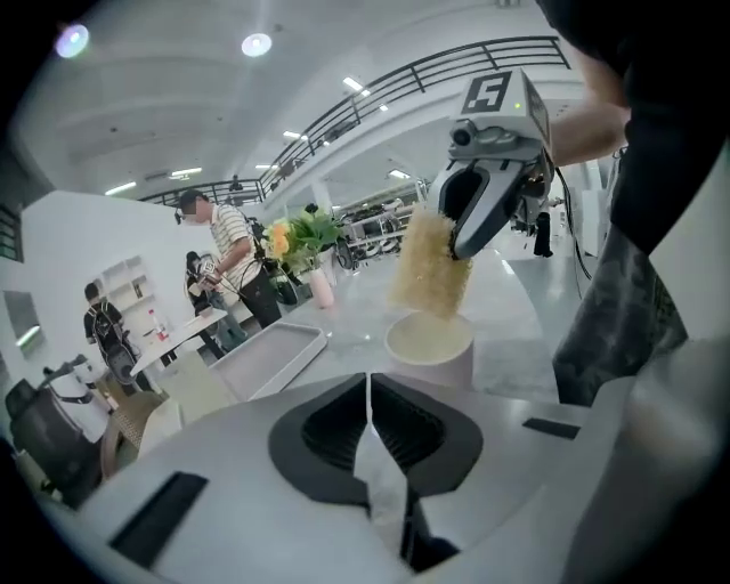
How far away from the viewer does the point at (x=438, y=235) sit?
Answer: The distance between the lens and the point at (x=438, y=235) is 130mm.
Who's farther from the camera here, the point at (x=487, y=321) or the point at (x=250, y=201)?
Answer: Given the point at (x=487, y=321) and the point at (x=250, y=201), the farther one from the lens is the point at (x=250, y=201).
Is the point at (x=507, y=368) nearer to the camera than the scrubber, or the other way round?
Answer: Depth-wise, of the scrubber and the point at (x=507, y=368), the nearer is the scrubber.
